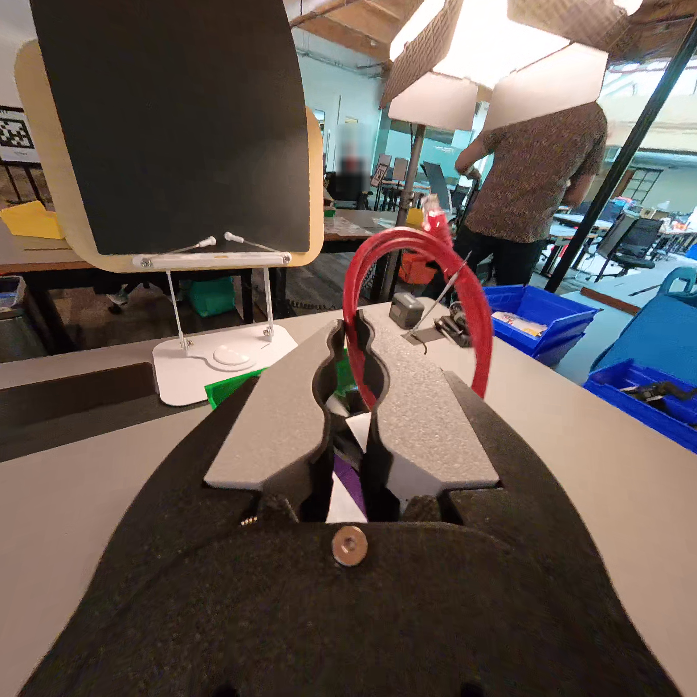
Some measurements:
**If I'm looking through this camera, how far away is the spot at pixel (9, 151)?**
In this image, the depth of the spot at pixel (9, 151) is roughly 71.8 in.

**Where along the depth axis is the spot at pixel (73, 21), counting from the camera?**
The image puts the spot at pixel (73, 21) at a depth of 12.1 in.

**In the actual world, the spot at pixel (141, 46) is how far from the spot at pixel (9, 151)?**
The 3D distance between the spot at pixel (141, 46) and the spot at pixel (9, 151) comes to 100.3 in.

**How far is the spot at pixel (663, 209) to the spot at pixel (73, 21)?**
Between the spot at pixel (663, 209) and the spot at pixel (73, 21), the distance is 274.9 in.

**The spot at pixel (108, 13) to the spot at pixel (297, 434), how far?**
As the crow flies, the spot at pixel (108, 13) to the spot at pixel (297, 434) is 20.8 in.

